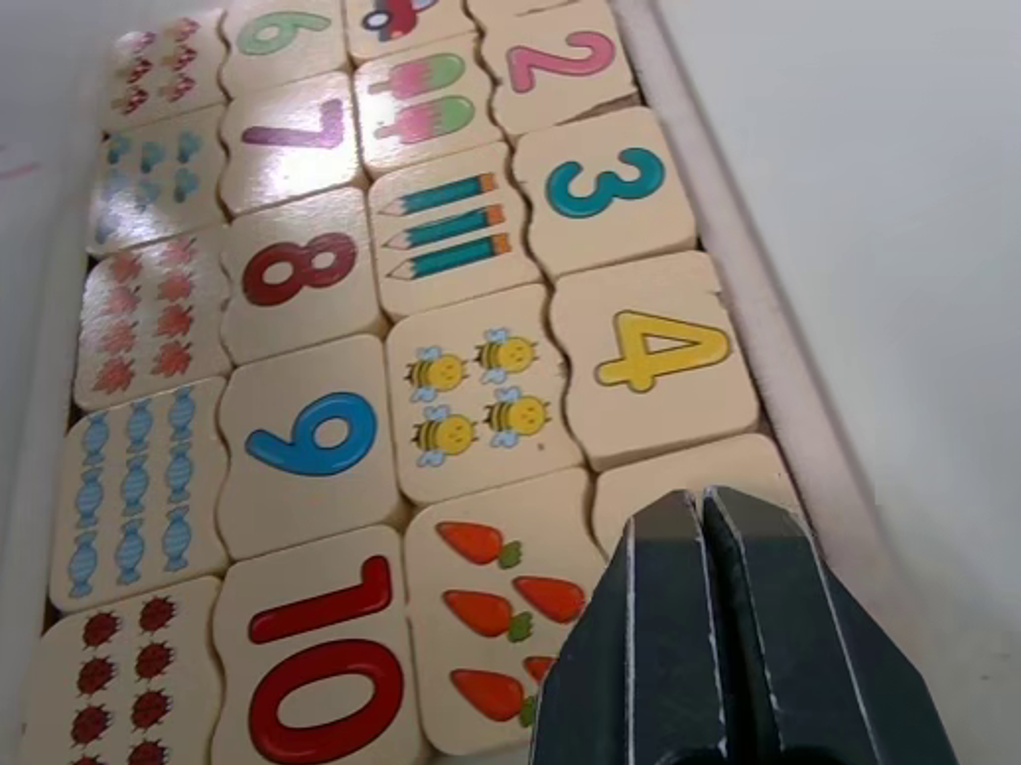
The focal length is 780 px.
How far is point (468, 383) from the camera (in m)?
0.125
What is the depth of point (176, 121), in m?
0.167
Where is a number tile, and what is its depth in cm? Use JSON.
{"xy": [507, 562], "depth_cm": 11.0}
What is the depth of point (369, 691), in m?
0.104
